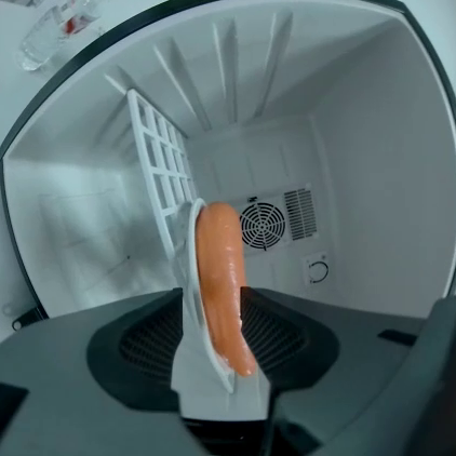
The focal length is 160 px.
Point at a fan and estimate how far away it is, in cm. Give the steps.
Position in the image: (263, 224)
Opposite edges: (263, 202), (263, 250)
Size in pixels = 250 - 202 = 48 px
Physical size ≈ 8.5 cm
Depth = focal length * physical size / size in pixels = 160 * 8.5 / 48 = 28.3 cm
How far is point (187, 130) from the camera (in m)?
0.222
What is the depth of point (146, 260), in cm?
31.1
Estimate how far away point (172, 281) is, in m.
0.313
